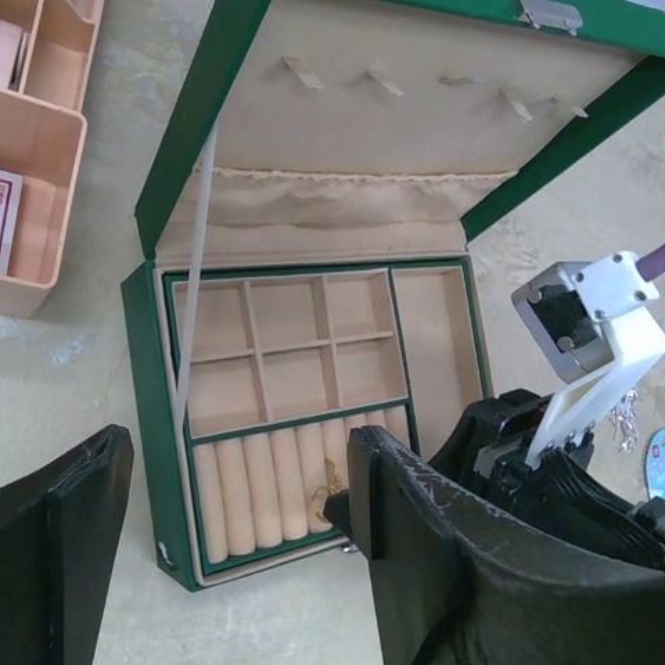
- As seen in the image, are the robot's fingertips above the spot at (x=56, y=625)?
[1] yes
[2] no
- 1
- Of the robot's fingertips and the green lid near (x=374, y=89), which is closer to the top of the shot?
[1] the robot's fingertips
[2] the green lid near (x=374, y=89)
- 2
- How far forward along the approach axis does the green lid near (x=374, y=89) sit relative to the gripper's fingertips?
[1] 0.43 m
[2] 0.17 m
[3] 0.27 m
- 2
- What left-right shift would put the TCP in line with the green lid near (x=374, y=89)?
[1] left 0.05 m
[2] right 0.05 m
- 2
